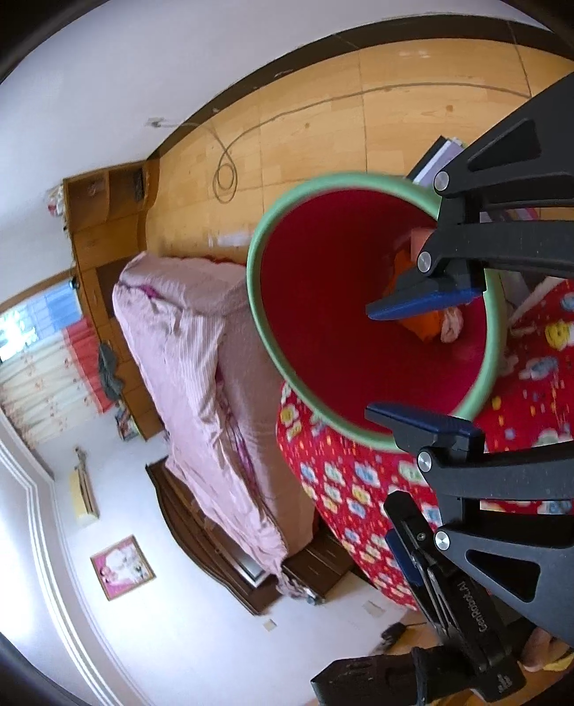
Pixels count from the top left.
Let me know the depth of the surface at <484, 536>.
4.8 centimetres.
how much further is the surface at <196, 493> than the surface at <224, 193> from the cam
105.0 centimetres.
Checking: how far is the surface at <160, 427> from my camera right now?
328.0 centimetres.
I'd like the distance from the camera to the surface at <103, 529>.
194.0 centimetres.
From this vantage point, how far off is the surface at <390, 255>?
37.9 centimetres.
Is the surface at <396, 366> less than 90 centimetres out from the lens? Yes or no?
Yes.
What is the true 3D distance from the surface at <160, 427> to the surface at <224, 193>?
315.9 centimetres.
